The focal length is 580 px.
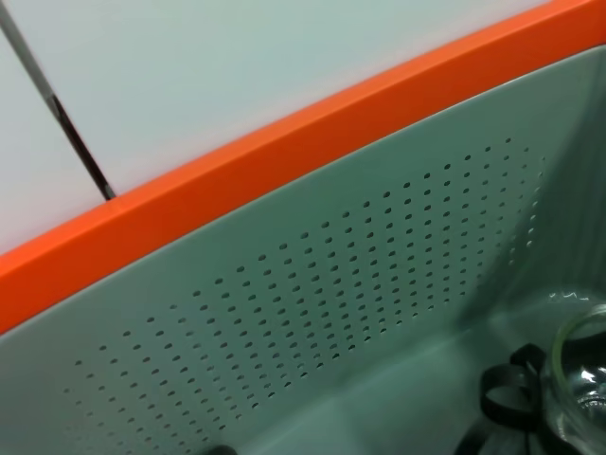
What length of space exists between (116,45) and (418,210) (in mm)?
147

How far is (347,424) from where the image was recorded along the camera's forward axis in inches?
12.60

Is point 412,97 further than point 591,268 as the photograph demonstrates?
No

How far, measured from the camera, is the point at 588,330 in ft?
0.827

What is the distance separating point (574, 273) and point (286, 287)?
0.187 meters

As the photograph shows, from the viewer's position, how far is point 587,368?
0.260 m

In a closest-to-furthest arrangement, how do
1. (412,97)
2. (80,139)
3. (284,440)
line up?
(80,139)
(412,97)
(284,440)

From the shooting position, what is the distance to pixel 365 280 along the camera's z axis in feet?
0.909

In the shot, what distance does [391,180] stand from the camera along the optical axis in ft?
0.785

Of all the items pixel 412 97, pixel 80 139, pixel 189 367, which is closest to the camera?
pixel 80 139

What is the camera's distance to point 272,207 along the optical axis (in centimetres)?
21.8

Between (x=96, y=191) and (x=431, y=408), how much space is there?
0.710 ft

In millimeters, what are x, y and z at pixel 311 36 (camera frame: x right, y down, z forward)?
(5, -66, 197)

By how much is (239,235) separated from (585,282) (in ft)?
0.749

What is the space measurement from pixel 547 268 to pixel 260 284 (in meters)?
0.184

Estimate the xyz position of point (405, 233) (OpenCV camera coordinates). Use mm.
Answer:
(50, 1, 267)

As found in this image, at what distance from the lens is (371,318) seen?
301 millimetres

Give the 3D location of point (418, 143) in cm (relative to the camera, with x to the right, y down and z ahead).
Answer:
(4.9, -3.5, 23.2)

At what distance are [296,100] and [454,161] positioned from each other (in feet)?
0.266

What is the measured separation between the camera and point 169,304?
0.740ft

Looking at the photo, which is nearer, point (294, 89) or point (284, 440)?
point (294, 89)

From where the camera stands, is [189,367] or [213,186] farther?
[189,367]

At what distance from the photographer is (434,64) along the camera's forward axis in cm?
21.3
